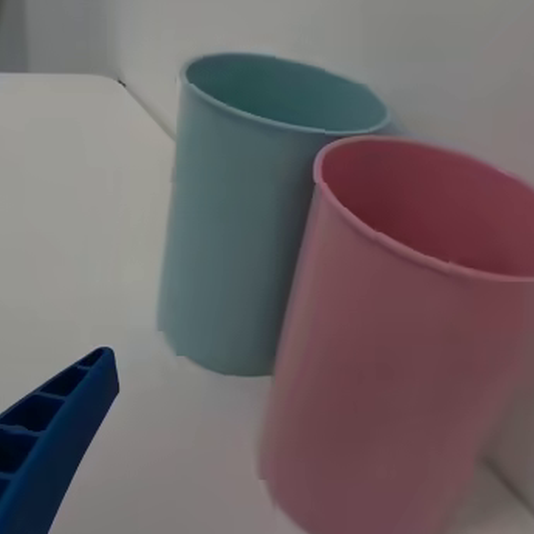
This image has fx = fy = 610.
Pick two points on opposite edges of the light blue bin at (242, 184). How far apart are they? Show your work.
Actual size ≈ 26.1 cm
Opposite edges: (169, 340), (302, 64)
Apparent size = √((302 - 169)² + (340 - 64)²) = 306 px
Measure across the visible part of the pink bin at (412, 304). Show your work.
Actual size ≈ 15.3 cm
Opposite edges: (283, 326), (529, 374)
Apparent size = √((529 - 283)² + (374 - 326)²) = 251 px
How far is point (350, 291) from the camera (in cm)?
32.5
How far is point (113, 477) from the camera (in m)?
0.392
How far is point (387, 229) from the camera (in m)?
0.438
